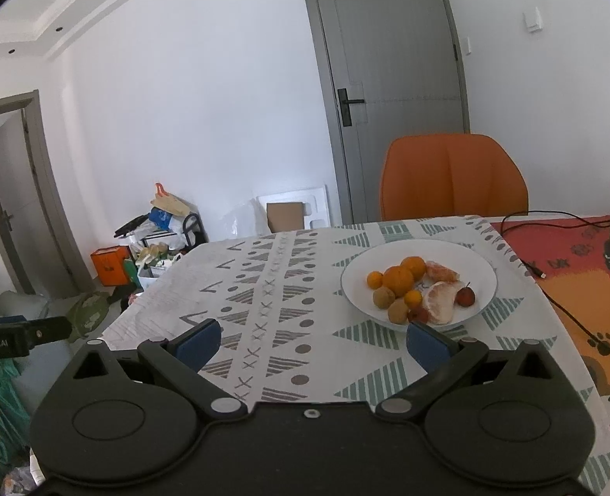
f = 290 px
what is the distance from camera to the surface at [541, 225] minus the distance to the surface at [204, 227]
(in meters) Close to -1.60 m.
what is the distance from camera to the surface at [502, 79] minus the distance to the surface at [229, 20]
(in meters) Close to -0.46 m.
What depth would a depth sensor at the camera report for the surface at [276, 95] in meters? Approximately 1.63 m.
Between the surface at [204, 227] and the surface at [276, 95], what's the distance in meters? I'd say 1.07 m.
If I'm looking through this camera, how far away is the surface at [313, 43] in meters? Maybe 1.45 m.
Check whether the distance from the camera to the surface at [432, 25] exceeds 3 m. Nope.
